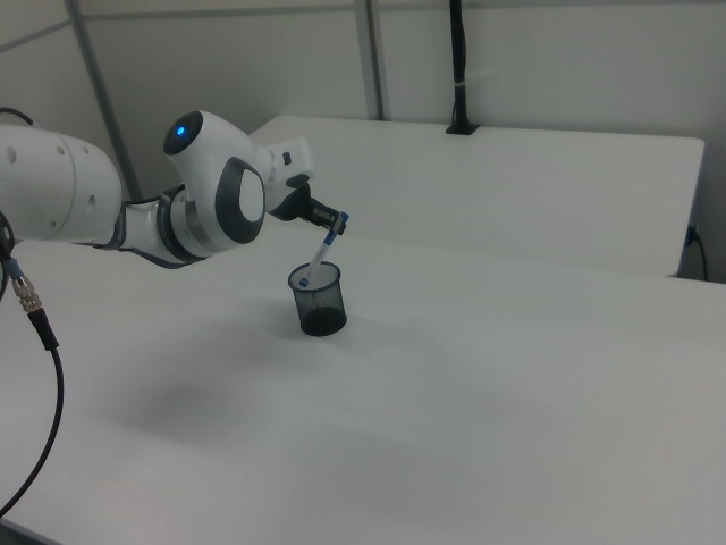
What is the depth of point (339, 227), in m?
1.141
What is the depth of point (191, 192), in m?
0.874
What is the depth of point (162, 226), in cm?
90.0
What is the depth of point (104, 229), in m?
0.720
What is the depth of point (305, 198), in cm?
103.9
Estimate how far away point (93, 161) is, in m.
0.686
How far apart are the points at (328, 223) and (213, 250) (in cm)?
21.5
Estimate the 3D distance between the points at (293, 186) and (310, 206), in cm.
7.2
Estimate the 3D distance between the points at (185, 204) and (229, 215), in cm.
6.4
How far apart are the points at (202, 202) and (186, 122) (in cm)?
11.1
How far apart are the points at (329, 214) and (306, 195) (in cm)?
4.7
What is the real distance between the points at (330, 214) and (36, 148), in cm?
49.2
